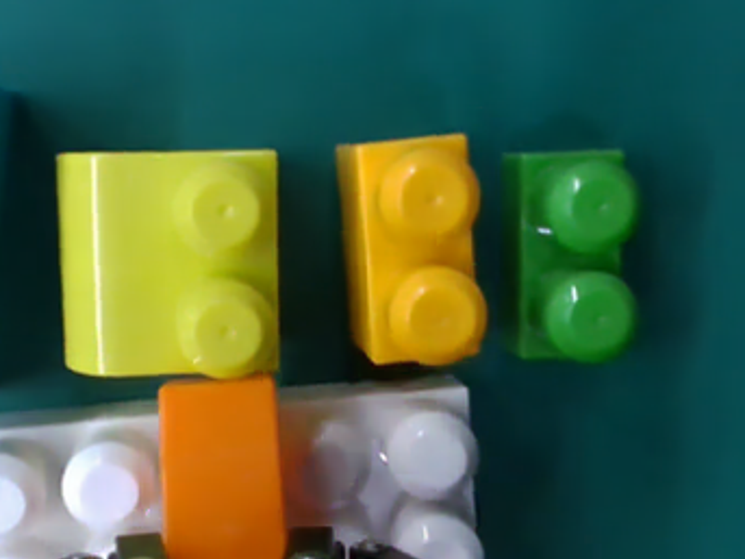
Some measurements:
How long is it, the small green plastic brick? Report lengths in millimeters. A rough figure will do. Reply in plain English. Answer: My estimate is 62 mm.
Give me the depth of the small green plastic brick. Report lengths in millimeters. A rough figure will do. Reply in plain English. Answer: Close to 282 mm.
